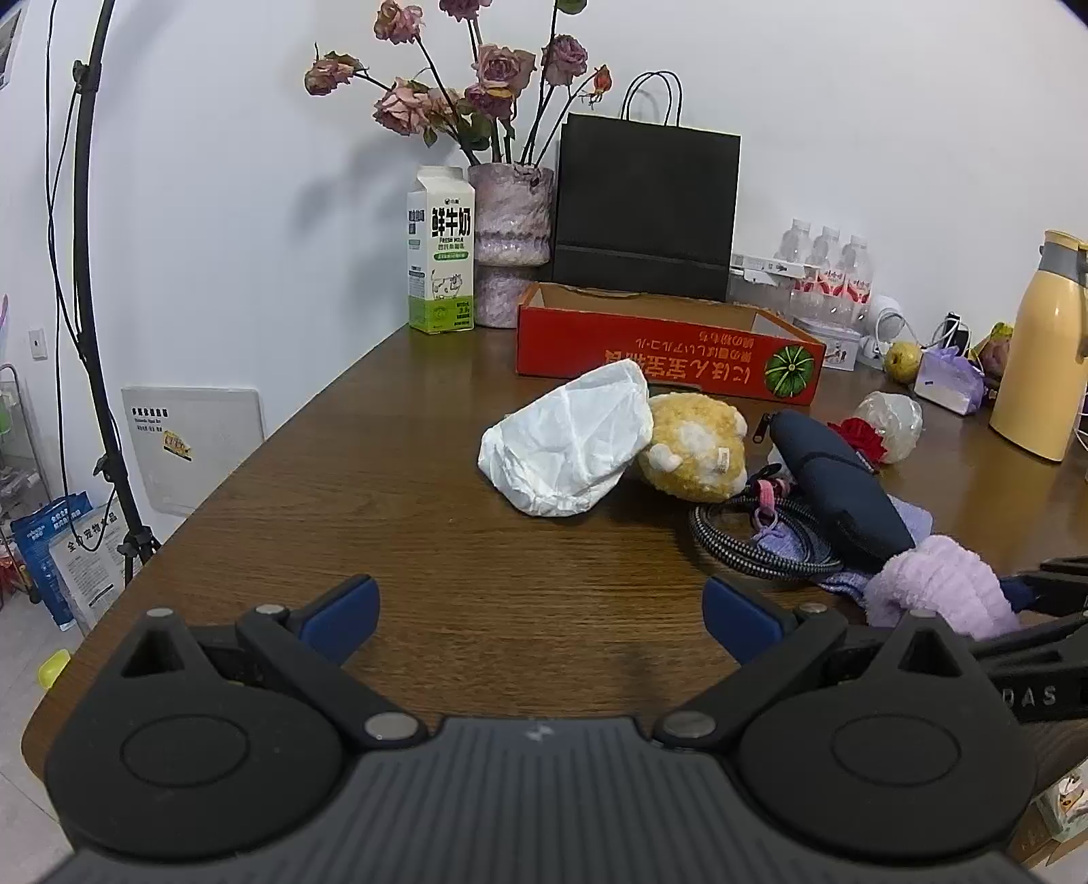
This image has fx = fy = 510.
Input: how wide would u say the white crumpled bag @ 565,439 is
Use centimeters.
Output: I'd estimate 9.6 cm.
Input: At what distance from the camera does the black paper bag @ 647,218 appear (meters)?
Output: I'd estimate 0.646 m.
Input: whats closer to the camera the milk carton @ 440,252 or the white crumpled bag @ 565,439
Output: The white crumpled bag, I think.
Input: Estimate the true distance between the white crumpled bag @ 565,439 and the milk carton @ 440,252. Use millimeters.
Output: It's about 464 mm.
